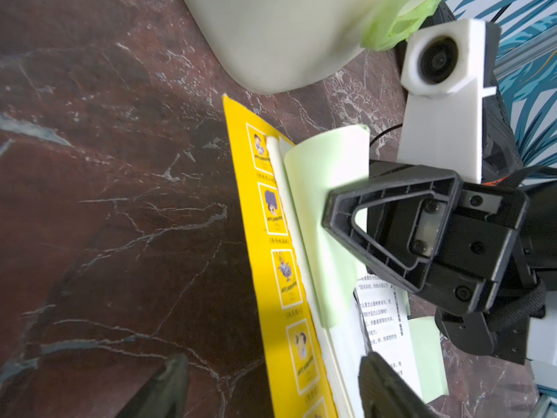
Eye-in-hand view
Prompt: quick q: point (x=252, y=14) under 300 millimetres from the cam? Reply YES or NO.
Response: YES

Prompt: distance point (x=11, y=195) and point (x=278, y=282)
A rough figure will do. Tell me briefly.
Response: Roughly 135 millimetres.

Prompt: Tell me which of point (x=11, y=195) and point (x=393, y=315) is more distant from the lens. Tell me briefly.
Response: Point (x=393, y=315).

